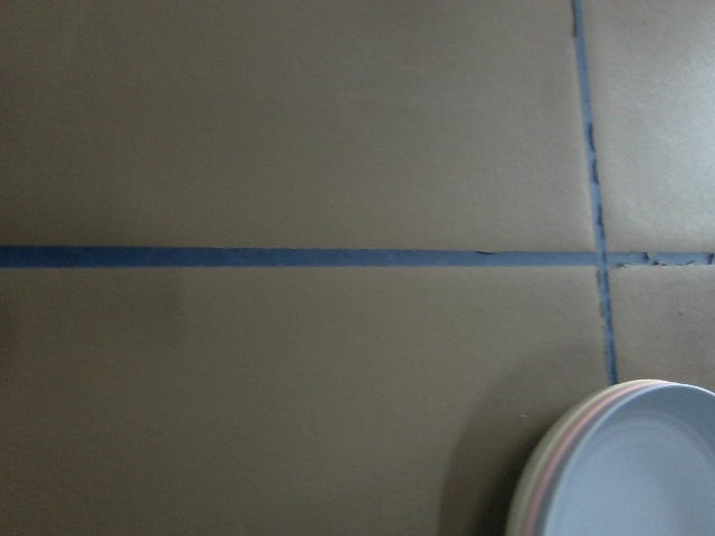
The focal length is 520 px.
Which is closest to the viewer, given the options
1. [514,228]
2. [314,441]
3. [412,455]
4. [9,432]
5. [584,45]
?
[9,432]

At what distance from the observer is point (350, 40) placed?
31.0 cm

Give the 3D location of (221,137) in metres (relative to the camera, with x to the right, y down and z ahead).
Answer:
(-0.072, -0.071, 0.275)

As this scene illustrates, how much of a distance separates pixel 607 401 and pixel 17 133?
0.355 metres

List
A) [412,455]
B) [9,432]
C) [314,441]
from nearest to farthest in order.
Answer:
[9,432]
[314,441]
[412,455]

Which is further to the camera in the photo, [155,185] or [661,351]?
[661,351]

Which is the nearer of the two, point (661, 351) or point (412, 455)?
point (412, 455)

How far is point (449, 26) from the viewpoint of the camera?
340mm

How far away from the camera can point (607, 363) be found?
37.7cm

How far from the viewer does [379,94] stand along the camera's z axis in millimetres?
315

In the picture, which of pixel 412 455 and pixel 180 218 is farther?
pixel 412 455

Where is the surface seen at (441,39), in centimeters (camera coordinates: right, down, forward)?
(5.4, -15.0, 33.7)

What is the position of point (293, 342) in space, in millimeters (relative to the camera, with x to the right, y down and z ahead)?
(-35, 39, 283)

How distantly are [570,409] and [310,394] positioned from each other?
188 millimetres

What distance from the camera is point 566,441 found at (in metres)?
0.302

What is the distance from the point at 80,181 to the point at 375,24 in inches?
7.58

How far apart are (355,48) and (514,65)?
0.121 meters

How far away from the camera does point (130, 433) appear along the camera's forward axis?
0.247 meters

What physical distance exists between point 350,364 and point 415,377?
0.142ft

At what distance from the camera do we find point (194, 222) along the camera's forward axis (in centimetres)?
26.6

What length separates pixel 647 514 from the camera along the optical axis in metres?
0.357

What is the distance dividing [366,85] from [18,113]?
18.2 cm

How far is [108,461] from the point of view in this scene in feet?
0.796
